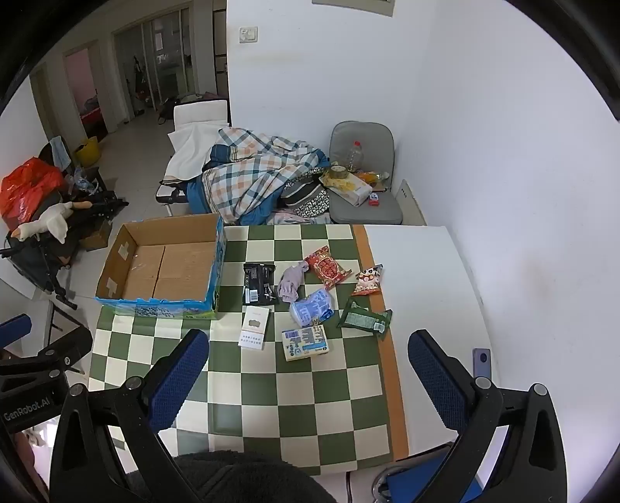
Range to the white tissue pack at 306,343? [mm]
approximately 506 millimeters
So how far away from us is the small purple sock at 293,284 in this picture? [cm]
approximately 59.3 centimeters
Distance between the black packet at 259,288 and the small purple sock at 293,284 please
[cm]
approximately 9.2 centimeters
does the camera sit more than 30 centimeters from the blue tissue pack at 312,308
yes
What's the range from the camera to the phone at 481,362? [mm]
approximately 523 millimeters
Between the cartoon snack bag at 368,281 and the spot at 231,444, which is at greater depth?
the cartoon snack bag at 368,281
